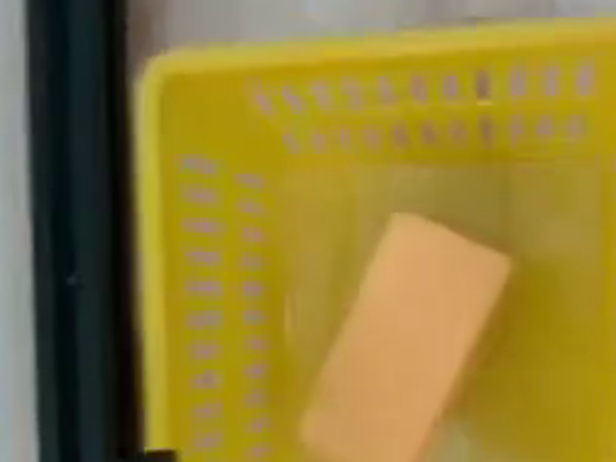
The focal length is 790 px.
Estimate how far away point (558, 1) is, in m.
0.20
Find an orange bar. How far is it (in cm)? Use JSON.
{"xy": [407, 353], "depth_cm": 18.0}
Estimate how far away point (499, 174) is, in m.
0.21
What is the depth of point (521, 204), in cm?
20.5
